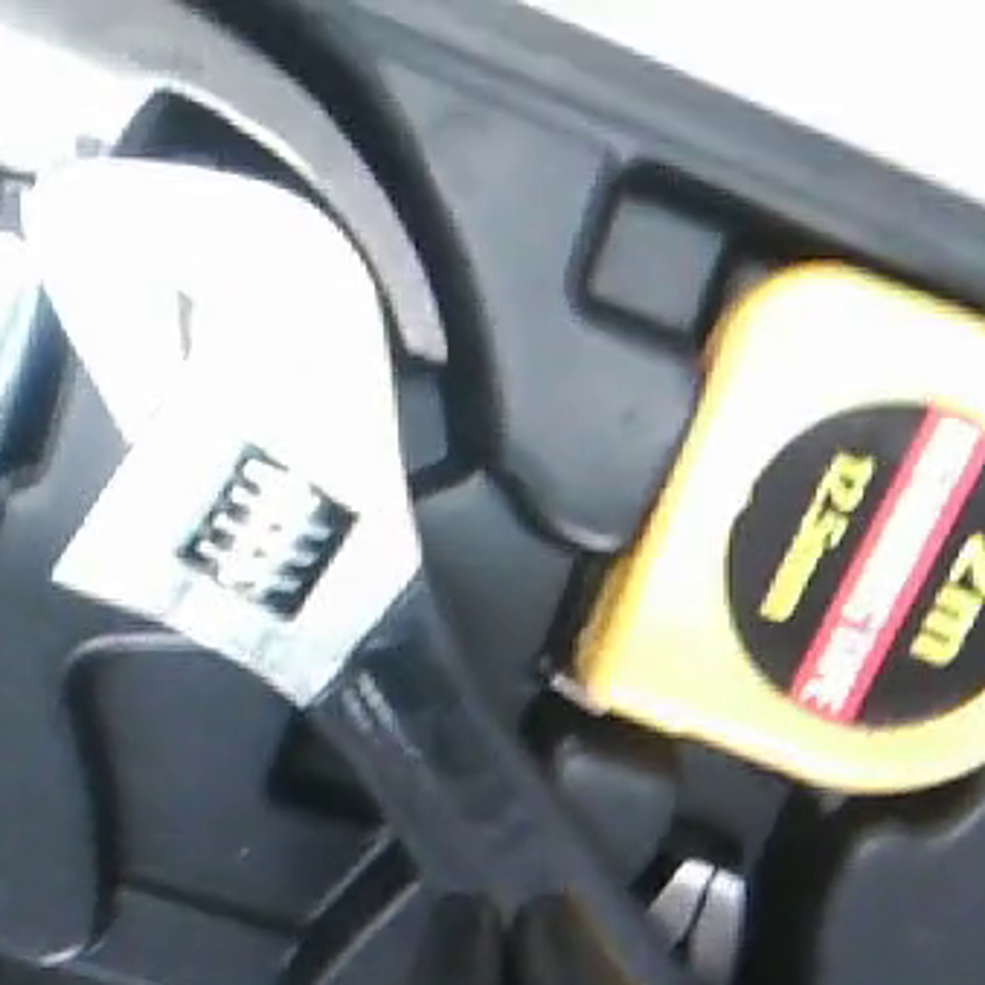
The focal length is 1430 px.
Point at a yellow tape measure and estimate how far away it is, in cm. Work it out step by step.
Location: (861, 594)
Edges: (779, 768), (980, 317)
Size in pixels = √((980 - 779)² + (768 - 317)²) = 494 px
True size ≈ 6.1 cm
Depth = focal length · true size / size in pixels = 1430 · 6.1 / 494 = 17.7 cm
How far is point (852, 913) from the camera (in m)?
0.193
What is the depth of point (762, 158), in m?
0.171
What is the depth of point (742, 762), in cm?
20.1
